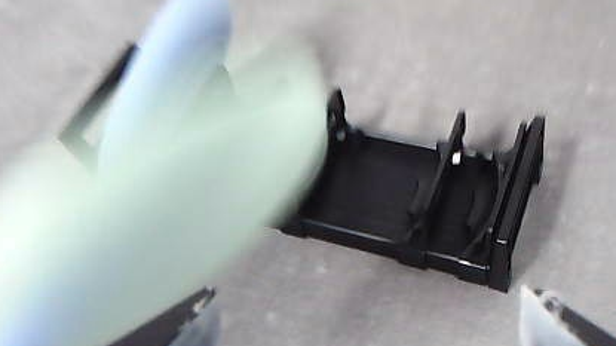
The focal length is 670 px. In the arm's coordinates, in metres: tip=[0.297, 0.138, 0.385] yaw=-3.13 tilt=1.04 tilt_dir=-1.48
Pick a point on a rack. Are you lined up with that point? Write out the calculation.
Rack: at (431, 195)
Where the gripper would land, going straight down: below the picture
Gap right in the picture ≈ -0.001 m
Gap up in the picture ≈ 0.245 m
Picture right, in the arm's axes = (cos(yaw), sin(yaw)) = (cos(-3.13), sin(-3.13)) = (-1.000, -0.012)
Picture up, in the arm's axes = (-sin(yaw), cos(yaw)) = (0.012, -1.000)
Move = gap right × picture right + gap up × picture up = -0.001 × (-1.000, -0.012) + 0.245 × (0.012, -1.000) = (0.004, -0.245) m
Target = tip + move = (0.297, 0.138) + (0.004, -0.245) = (0.301, -0.107) m
Length of the move = √(0.004² + (-0.245)²) = 0.245 m
Lined up (within 0.02 m)? 0.245 ≥ 0.02, so no
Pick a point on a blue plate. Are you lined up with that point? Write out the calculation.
Blue plate: at (180, 61)
Where the gripper would land, going straight down: below the picture
Gap right in the picture ≈ -0.184 m
Gap up in the picture ≈ 0.322 m
Picture right, in the arm's axes = (cos(yaw), sin(yaw)) = (cos(-3.13), sin(-3.13)) = (-1.000, -0.012)
Picture up, in the arm's axes = (-sin(yaw), cos(yaw)) = (0.012, -1.000)
Move = gap right × picture right + gap up × picture up = -0.184 × (-1.000, -0.012) + 0.322 × (0.012, -1.000) = (0.188, -0.320) m
Target = tip + move = (0.297, 0.138) + (0.188, -0.320) = (0.485, -0.182) m
Length of the move = √(0.188² + (-0.320)²) = 0.371 m
Lined up (within 0.02 m)? 0.371 ≥ 0.02, so no
